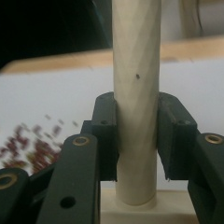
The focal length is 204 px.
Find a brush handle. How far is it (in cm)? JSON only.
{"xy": [135, 93], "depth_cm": 8.7}
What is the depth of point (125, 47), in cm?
8.3
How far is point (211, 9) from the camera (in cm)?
125.1
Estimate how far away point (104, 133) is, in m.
0.08
